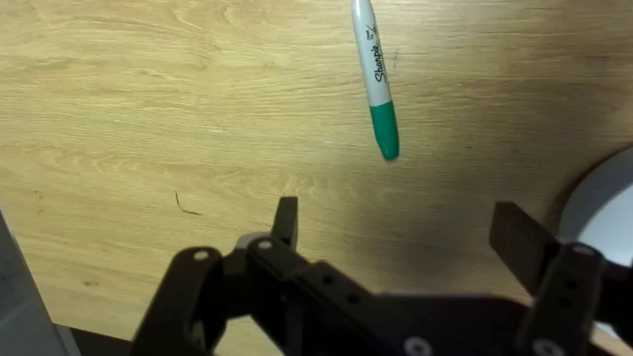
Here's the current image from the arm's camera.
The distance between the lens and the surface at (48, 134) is 43 cm.
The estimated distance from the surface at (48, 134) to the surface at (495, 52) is 49 cm.
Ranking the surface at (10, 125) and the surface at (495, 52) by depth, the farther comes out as the surface at (10, 125).
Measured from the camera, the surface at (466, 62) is 30 cm away.
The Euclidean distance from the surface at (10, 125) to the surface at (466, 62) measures 52 cm.
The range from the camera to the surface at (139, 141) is 41 cm.
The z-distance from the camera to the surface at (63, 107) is 41 cm.
